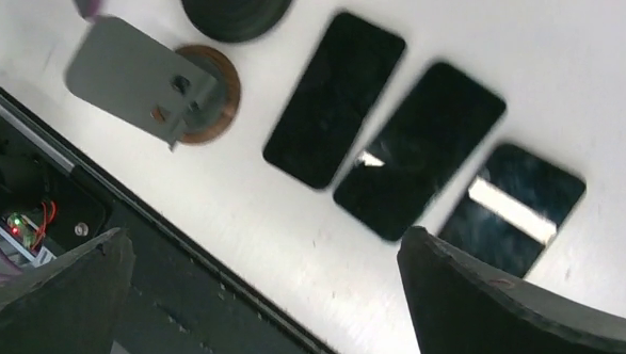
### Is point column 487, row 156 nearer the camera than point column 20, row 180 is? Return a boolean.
True

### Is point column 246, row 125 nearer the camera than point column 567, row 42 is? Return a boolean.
False

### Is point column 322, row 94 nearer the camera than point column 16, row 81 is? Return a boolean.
True

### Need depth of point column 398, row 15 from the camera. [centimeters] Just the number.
38.7

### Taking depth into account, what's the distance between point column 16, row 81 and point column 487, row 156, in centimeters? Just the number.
48.4

